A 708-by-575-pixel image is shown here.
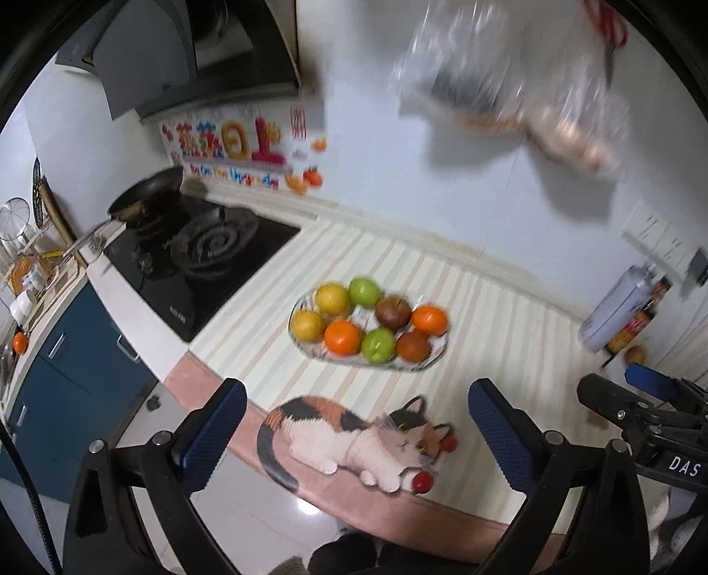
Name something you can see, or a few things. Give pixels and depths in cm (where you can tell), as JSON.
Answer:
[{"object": "pan", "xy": [146, 195]}, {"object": "black gas stove", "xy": [199, 266], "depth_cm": 53.2}, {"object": "lone orange fruit", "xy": [636, 354]}, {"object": "clear glass plate", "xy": [438, 347]}]

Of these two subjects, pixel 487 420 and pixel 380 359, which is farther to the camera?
pixel 380 359

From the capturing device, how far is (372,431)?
38.4 centimetres

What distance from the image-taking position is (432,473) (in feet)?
1.110

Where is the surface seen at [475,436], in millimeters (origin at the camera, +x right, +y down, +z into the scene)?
(193, 219, 370)

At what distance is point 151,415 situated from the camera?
105.3cm

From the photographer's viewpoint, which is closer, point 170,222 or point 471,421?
point 471,421

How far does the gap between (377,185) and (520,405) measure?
1.767ft

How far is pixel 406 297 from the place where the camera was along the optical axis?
0.516 meters

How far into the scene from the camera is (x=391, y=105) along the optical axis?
409mm

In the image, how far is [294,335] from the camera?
1.462 ft

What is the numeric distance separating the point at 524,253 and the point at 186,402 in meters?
0.734

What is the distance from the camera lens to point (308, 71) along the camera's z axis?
1.344 feet

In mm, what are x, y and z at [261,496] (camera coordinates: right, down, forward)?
(-402, 832, 884)

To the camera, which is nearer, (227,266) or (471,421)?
(471,421)

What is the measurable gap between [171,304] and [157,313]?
4.5cm

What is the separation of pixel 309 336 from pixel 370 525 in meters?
0.316

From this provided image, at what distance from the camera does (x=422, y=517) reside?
294 mm
